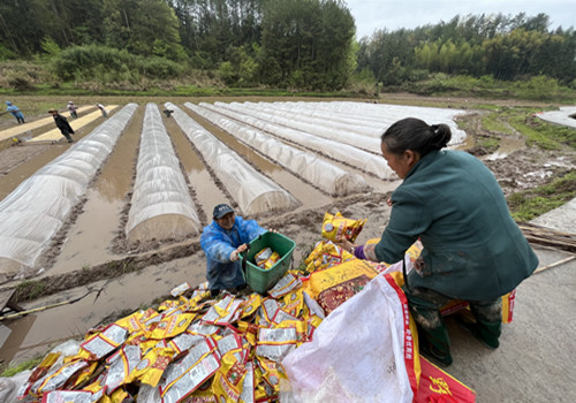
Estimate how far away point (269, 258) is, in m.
2.62
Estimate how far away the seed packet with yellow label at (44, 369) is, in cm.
192.1
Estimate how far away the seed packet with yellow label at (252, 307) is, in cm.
240.6
